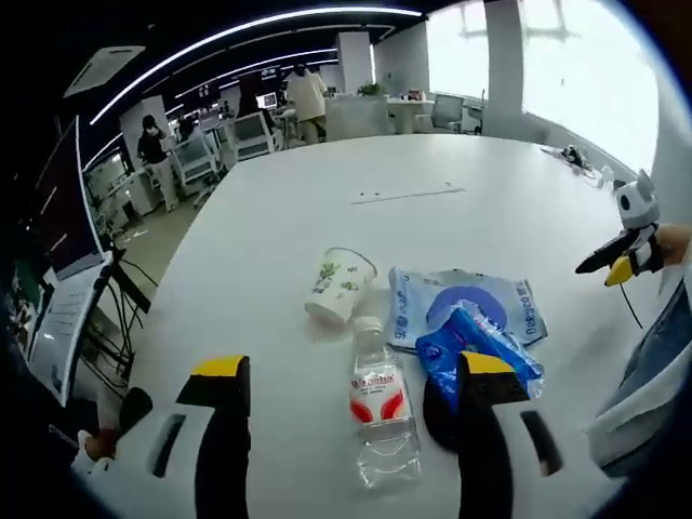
### Judging by depth only, is the point at column 297, row 77 nearer to the viewer than the point at column 171, row 356? Return a boolean.
false

### Based on this photo, what's the distance between the point at column 253, row 280 and the point at column 378, row 348?
241 mm

### How far from the camera would you say the point at column 378, row 348 is?
207 mm

### What's the depth of the point at column 258, row 152 in this frame?
2231 mm

### Which is the more distant of the point at column 332, row 184 and the point at column 490, row 284?
the point at column 332, row 184

### I'd like to know the distance between the point at column 332, row 184 and the point at column 258, row 152.
2165 mm

### How far are the point at column 297, row 77 and the point at column 490, row 284 from each other?
2812 mm

